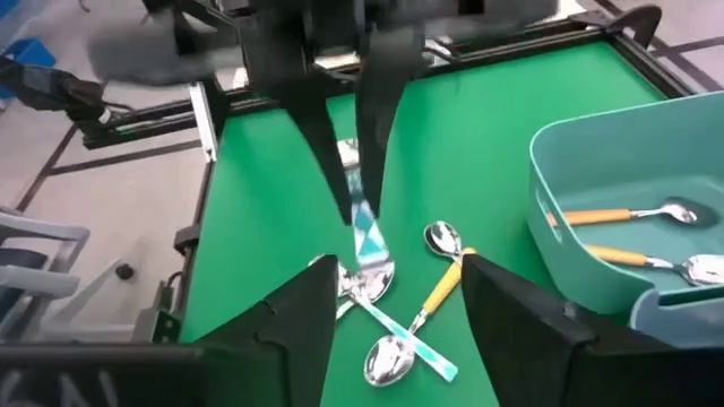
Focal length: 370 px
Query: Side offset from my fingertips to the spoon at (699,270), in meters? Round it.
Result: Right by 0.32 m
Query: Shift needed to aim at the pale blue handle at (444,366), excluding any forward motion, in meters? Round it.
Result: Right by 0.07 m, down by 0.22 m
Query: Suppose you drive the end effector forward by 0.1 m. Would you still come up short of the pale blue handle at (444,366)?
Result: Yes
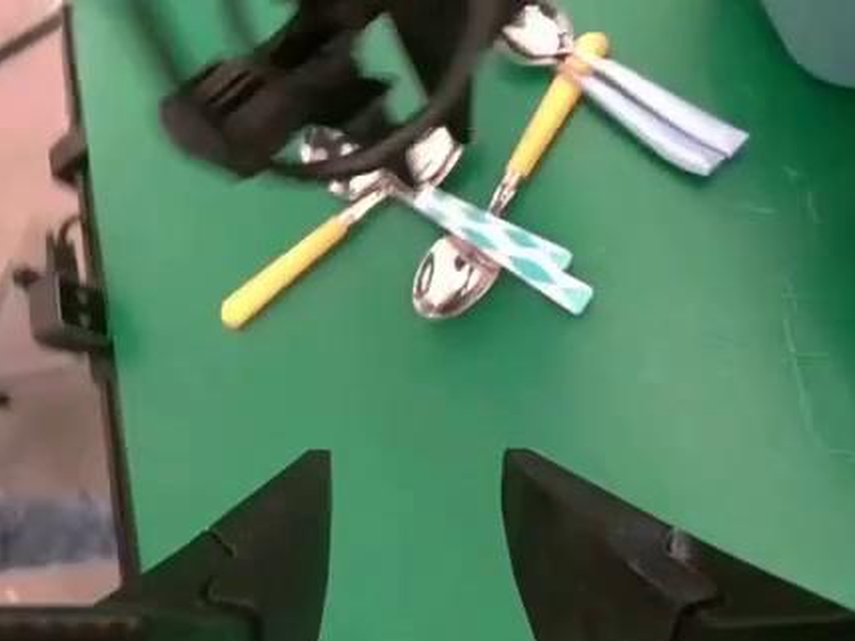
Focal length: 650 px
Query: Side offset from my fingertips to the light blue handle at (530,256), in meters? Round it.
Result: Right by 0.08 m
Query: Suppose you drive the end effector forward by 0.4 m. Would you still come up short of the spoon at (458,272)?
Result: No
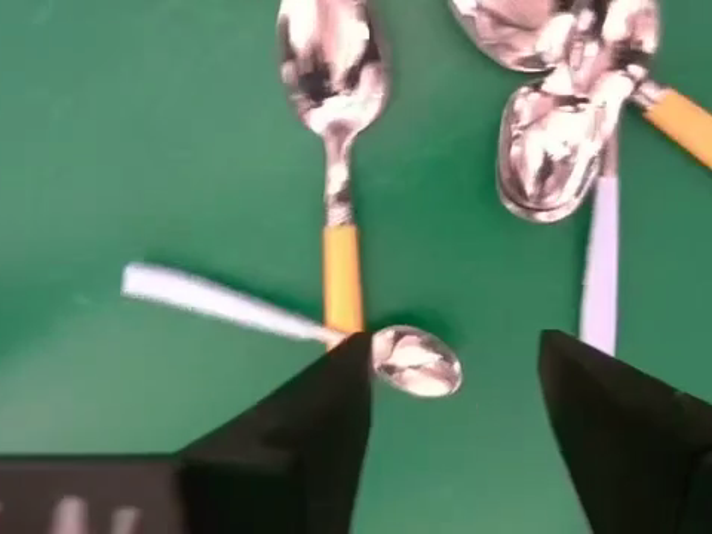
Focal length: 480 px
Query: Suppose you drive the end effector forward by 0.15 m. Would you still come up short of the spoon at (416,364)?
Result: No
